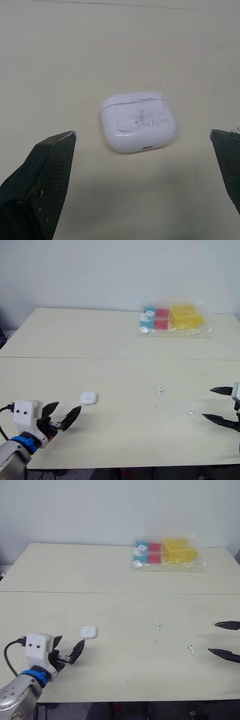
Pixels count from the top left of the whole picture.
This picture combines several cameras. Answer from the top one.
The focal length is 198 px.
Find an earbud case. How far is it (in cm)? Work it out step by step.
Pixel: (138, 123)
Edges: (102, 128), (172, 114)
Span in pixels = sqrt((172 - 102)**2 + (128 - 114)**2) = 71 px
Real span ~ 4.7 cm
Distance from the camera = focal length * real span / span in pixels = 198 * 4.7 / 71 = 13.1 cm
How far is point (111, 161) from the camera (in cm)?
12.7
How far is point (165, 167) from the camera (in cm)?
12.7
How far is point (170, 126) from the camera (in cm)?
12.7
